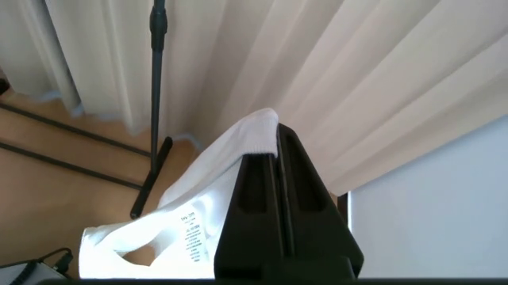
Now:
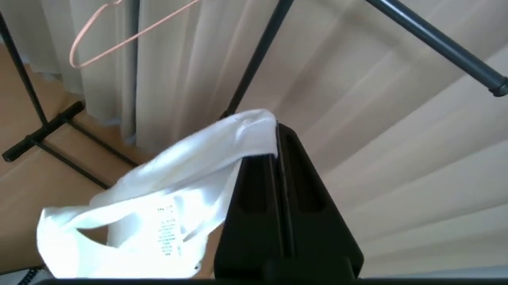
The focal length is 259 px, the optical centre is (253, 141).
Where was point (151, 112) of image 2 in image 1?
[86, 66]
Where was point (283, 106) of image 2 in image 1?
[225, 12]
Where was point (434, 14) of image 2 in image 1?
out of view
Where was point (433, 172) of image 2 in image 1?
[393, 40]
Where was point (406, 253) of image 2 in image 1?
[384, 150]
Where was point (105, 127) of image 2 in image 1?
[43, 103]
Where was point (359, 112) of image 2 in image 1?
out of view
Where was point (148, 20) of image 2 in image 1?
out of view
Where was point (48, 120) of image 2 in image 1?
out of view
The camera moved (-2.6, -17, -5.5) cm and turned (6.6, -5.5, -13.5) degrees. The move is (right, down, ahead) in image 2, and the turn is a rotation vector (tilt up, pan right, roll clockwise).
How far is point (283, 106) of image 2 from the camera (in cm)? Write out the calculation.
In image 1: (225, 12)
Lens distortion: small
Corrected for the turn = (225, 12) rotated by (-6.6, 5.5, 13.5) degrees = (276, 47)
Disparity in y = 47 - 106 = -59 px
Pixels from centre = 47 - 141 = -94 px
Depth = (focal length · move down - pixels from centre · move ahead) / disparity = (259 · (-17) - (-94) · (-5.5)) / (-59) = (-4403 - 517) / (-59) = -4920 / (-59) = 83.4 cm
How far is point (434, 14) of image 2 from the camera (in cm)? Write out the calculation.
In image 1: out of view, so can't triangulate
Depth by eye ≈ 45.5 cm
